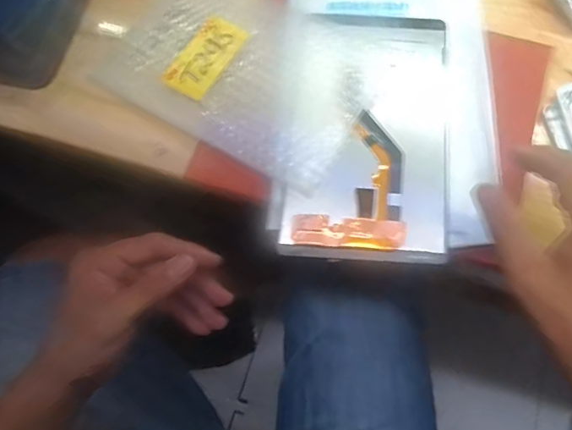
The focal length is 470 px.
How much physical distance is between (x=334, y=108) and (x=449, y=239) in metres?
0.12

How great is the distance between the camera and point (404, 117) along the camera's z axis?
0.34m

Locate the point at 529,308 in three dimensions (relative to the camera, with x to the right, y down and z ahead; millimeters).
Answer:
(129, 50, 233)

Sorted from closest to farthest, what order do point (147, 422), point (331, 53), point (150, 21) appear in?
1. point (331, 53)
2. point (150, 21)
3. point (147, 422)

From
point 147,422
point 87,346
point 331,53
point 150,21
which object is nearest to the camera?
point 87,346

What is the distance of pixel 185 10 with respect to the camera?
39.7 centimetres

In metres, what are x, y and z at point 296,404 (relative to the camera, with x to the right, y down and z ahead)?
(0.015, 0.179, 0.462)

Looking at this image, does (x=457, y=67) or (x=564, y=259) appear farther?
(x=457, y=67)

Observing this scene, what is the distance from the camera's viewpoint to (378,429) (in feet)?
1.36

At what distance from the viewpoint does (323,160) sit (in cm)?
33.5

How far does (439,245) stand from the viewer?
314mm

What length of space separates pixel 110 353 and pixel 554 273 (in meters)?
0.27

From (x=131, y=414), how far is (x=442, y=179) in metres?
0.38

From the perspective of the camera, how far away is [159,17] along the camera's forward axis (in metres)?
0.40

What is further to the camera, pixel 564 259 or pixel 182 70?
pixel 182 70

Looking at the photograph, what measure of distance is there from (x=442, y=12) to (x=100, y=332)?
34.4 centimetres

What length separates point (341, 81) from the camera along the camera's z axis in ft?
1.13

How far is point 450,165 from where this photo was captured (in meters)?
0.33

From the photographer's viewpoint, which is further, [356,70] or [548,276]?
[356,70]

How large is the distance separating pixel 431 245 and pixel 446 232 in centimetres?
1.5

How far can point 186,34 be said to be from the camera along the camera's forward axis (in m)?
0.39

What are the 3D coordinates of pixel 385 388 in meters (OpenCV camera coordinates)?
(0.093, 0.156, 0.422)

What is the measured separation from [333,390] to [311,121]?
0.812 feet
